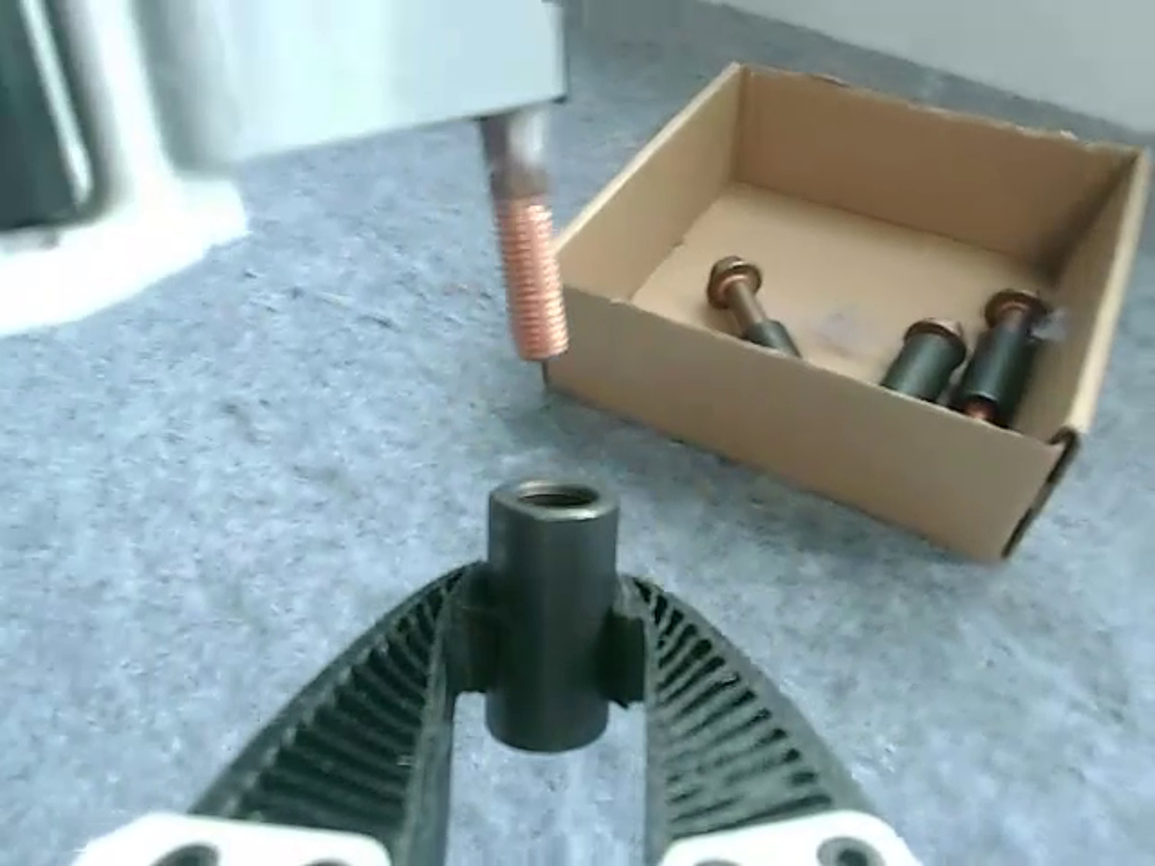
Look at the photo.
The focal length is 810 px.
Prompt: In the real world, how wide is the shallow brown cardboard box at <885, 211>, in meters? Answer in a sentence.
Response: The breadth of the shallow brown cardboard box at <885, 211> is about 0.151 m.

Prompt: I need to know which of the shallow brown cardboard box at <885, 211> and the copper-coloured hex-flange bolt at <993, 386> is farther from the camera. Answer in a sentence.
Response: Of the shallow brown cardboard box at <885, 211> and the copper-coloured hex-flange bolt at <993, 386>, the more remote from the camera is the shallow brown cardboard box.

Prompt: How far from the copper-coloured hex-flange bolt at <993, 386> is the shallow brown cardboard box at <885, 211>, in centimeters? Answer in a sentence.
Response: distance from the shallow brown cardboard box at <885, 211> to the copper-coloured hex-flange bolt at <993, 386> is roughly 10.7 cm

